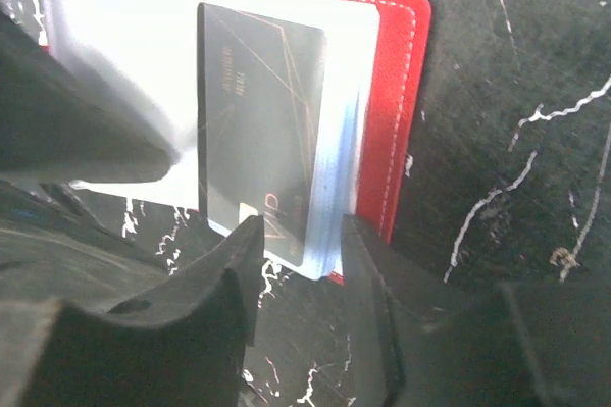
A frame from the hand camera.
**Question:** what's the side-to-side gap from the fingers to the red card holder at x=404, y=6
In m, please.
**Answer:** 0.028 right

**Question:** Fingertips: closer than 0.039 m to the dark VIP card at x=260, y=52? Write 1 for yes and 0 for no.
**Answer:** 0

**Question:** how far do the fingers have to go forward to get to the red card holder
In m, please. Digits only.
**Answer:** 0.028

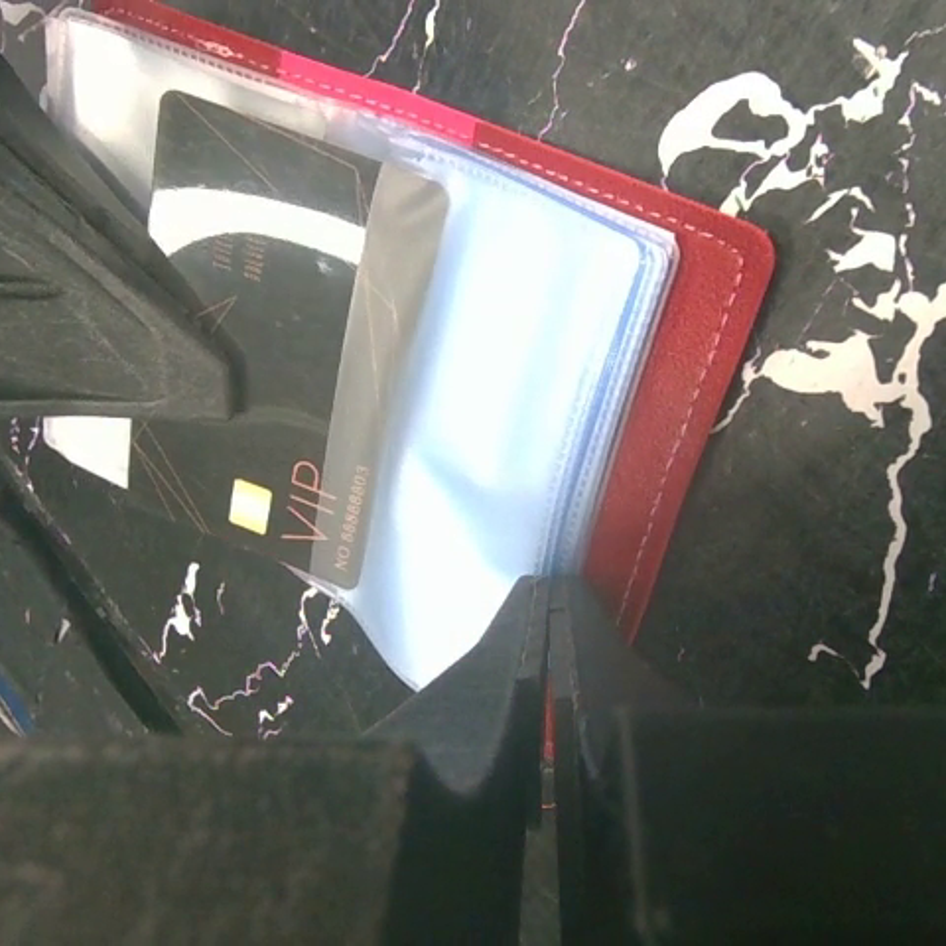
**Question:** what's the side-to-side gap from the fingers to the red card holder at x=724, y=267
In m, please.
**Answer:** 0.026 right

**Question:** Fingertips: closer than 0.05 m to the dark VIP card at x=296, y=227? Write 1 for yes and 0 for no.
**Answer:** 0

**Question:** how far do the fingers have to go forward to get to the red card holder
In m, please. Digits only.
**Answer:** 0.022

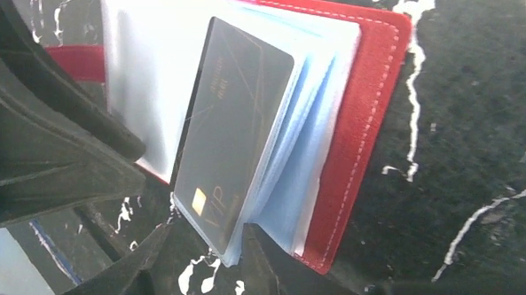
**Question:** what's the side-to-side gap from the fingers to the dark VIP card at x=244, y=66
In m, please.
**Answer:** 0.014 right

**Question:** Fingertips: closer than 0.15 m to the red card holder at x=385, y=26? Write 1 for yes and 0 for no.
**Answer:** 1

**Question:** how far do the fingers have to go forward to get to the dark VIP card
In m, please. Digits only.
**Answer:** 0.045

